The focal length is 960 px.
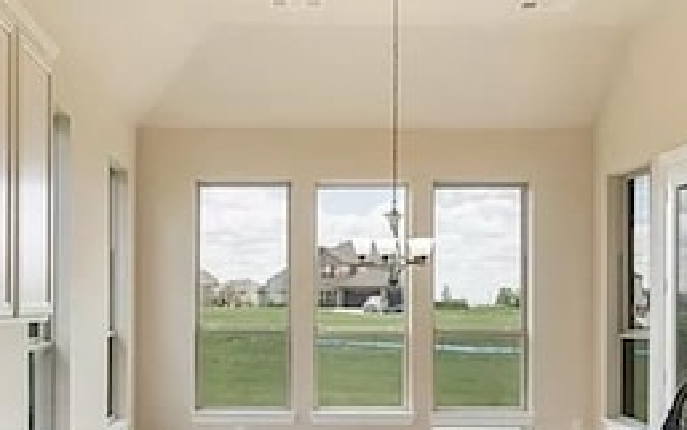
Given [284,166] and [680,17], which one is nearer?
[680,17]

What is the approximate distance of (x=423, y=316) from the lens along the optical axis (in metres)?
8.41

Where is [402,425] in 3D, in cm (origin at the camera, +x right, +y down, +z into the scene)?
(50, 185, 831)

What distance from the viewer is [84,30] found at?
5523mm

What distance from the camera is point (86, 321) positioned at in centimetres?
626

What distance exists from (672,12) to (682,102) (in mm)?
631

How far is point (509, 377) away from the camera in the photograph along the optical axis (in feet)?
28.0

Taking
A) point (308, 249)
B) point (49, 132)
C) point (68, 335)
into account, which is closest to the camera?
point (49, 132)

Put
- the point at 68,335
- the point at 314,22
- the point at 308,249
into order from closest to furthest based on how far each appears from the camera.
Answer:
the point at 68,335 < the point at 314,22 < the point at 308,249

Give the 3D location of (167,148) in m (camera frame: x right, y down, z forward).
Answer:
(-1.55, -0.57, 8.36)

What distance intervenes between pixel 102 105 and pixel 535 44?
3265 millimetres

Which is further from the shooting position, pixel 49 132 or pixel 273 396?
pixel 273 396

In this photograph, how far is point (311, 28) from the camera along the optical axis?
7277 millimetres

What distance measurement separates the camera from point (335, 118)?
839cm

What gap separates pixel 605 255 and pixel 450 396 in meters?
1.78

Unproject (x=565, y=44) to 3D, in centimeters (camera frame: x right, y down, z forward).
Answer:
(165, -127, 753)

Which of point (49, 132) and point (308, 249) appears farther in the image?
point (308, 249)

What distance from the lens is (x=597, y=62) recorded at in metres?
7.74

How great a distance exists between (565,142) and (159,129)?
352 cm

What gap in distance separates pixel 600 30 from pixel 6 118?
5323mm

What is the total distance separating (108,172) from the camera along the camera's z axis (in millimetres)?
7240

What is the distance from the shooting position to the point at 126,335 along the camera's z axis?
778 centimetres

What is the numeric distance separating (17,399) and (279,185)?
169 inches
